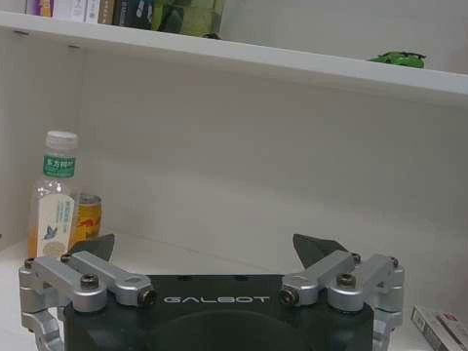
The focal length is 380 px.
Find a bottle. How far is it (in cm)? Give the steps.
Location: (54, 192)
Edge pixels: (32, 193), (77, 196)
Span in pixels = √((77 − 32)² + (196 − 193)²) = 45 px
Actual span ≈ 5.7 cm
Depth = focal length × actual span ÷ span in pixels = 380 × 5.7 ÷ 45 = 48.1 cm
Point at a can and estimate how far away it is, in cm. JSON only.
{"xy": [89, 211], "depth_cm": 58.9}
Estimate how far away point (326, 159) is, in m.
0.625
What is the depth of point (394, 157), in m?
0.599
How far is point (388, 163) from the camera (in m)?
0.602
